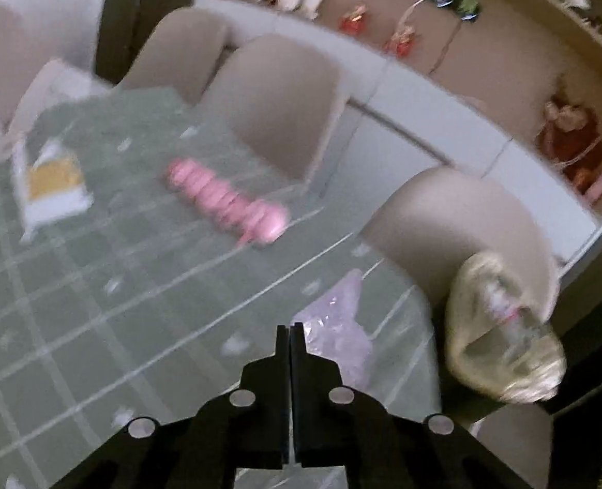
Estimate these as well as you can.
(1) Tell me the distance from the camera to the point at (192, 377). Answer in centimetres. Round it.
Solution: 19 centimetres
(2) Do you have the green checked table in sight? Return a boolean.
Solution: True
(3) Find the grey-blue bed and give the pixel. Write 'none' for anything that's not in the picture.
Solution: none
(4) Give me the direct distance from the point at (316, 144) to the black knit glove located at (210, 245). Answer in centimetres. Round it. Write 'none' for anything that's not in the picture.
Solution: none
